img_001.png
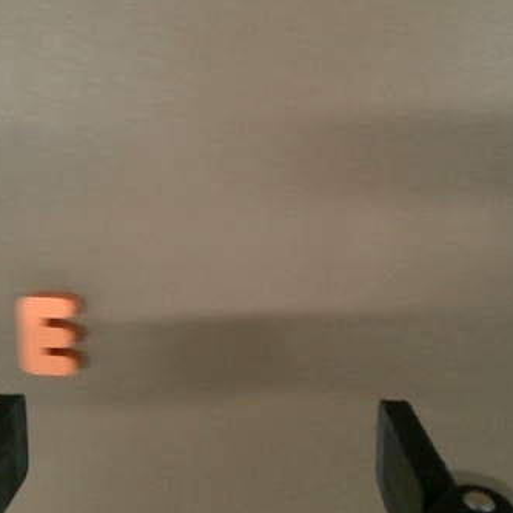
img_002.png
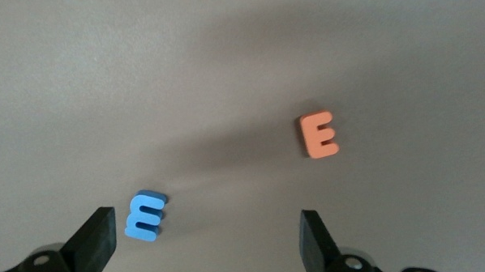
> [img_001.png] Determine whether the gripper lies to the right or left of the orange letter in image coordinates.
Right
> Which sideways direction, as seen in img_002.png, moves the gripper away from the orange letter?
Left
